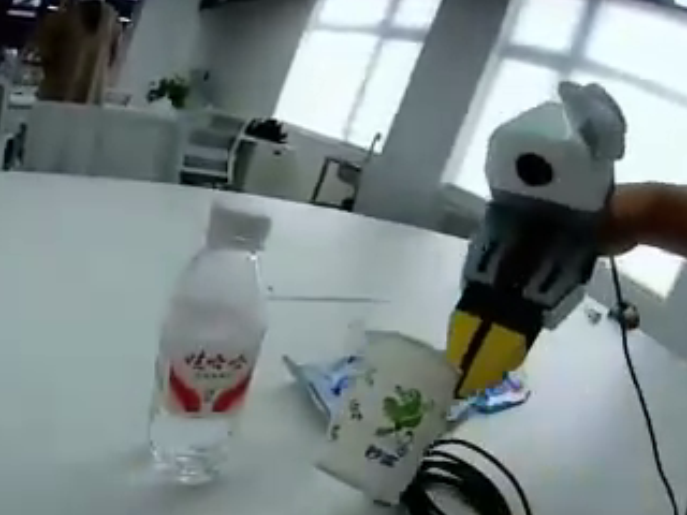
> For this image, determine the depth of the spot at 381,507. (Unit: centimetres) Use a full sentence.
From where the picture was taken, the spot at 381,507 is about 28.8 centimetres away.
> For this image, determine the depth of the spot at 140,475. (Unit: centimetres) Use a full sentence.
From where the picture was taken, the spot at 140,475 is about 24.2 centimetres away.
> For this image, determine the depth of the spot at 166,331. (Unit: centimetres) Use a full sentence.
From where the picture was taken, the spot at 166,331 is about 22.6 centimetres away.
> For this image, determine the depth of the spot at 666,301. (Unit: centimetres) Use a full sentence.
From where the picture was taken, the spot at 666,301 is about 205.4 centimetres away.
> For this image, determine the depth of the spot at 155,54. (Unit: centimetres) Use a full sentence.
From where the picture was taken, the spot at 155,54 is about 516.8 centimetres away.
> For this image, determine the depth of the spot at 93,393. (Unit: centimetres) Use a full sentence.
From where the picture was taken, the spot at 93,393 is about 29.6 centimetres away.
